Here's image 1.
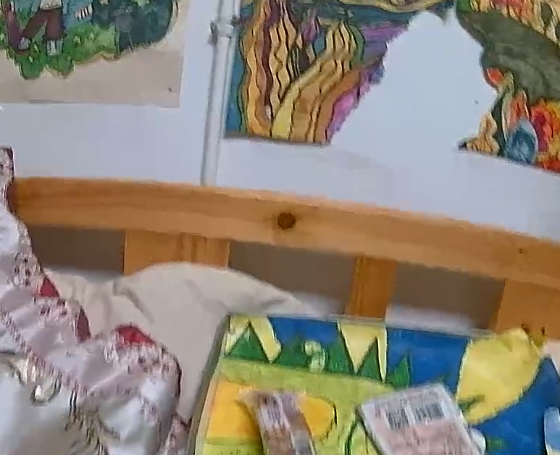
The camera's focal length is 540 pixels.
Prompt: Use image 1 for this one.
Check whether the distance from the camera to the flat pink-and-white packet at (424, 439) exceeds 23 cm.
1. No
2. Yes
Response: 2. Yes

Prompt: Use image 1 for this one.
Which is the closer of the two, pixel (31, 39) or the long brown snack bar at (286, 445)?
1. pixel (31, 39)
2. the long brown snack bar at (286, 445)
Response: 2. the long brown snack bar at (286, 445)

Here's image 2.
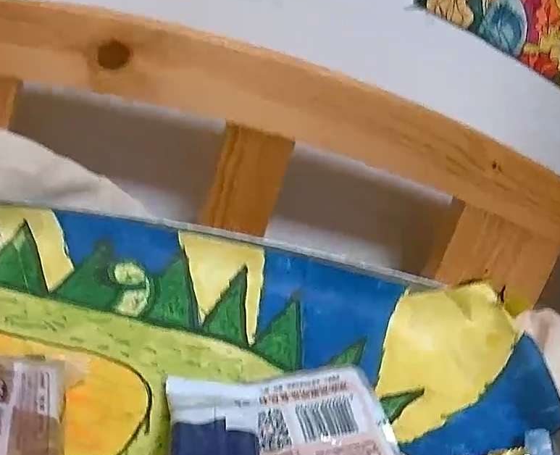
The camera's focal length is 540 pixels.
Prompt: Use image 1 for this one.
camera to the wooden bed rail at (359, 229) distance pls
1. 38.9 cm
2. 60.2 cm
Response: 2. 60.2 cm

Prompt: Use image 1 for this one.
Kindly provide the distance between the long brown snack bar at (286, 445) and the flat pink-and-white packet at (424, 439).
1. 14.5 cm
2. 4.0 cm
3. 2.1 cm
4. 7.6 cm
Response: 1. 14.5 cm

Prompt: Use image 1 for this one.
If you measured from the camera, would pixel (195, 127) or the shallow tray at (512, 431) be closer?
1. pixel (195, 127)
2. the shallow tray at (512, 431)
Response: 2. the shallow tray at (512, 431)

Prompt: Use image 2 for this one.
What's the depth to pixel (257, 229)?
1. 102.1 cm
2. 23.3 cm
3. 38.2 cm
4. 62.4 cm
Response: 3. 38.2 cm

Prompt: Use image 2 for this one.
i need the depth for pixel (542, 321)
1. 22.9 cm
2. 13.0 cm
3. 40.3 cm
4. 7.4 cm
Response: 3. 40.3 cm

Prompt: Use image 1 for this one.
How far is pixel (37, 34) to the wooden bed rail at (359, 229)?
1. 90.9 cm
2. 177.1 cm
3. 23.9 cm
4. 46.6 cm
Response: 4. 46.6 cm

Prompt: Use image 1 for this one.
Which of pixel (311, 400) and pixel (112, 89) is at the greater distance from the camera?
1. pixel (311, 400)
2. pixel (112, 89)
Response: 2. pixel (112, 89)

